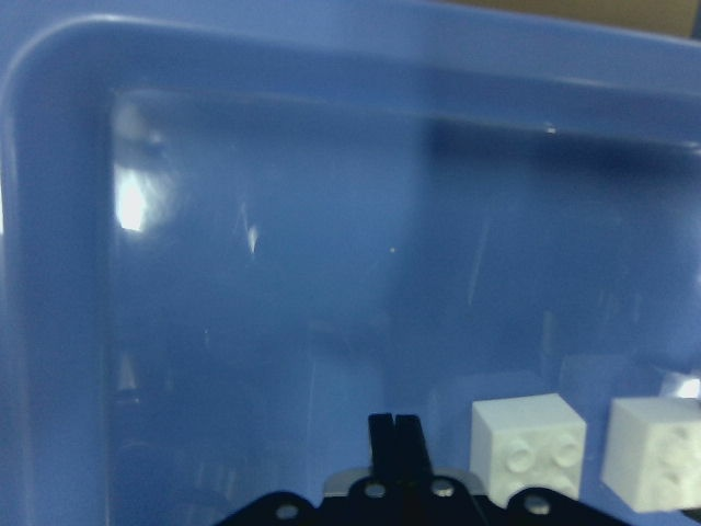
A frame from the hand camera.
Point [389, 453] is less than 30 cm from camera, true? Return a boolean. true
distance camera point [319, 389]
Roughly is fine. 17 cm
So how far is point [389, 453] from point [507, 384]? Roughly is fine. 7 cm
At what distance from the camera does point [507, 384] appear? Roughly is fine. 18 cm
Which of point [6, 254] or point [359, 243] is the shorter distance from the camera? point [6, 254]
